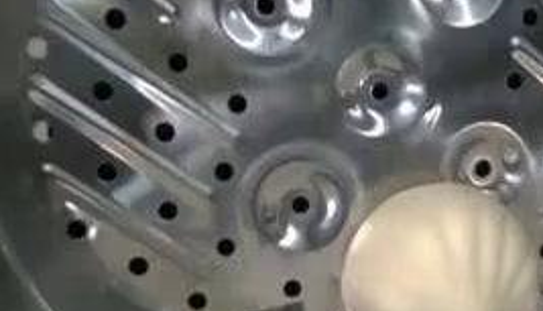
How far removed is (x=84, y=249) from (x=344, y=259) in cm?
9.3

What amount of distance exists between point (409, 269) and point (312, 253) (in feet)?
0.168

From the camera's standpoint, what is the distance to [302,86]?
24.2 cm

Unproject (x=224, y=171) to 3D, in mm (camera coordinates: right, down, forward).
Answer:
(-16, 6, 251)

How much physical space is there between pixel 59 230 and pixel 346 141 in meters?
0.105

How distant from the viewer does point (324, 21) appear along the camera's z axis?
23.8 centimetres

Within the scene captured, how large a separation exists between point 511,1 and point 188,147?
0.429 feet

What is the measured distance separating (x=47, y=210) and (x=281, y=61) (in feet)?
0.313

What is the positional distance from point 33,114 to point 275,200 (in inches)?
3.39

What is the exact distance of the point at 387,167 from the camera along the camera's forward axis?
245mm

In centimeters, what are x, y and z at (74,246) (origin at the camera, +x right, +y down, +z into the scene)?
(-6.7, 3.2, 25.0)

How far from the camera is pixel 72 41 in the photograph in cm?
24.0

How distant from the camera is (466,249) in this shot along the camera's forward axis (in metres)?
0.207

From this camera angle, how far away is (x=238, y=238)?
25.2 cm

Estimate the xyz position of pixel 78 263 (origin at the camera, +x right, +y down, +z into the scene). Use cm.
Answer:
(-6.6, 3.8, 25.0)

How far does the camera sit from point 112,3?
238 millimetres

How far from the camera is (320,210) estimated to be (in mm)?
250

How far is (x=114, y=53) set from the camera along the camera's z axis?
24.0 cm
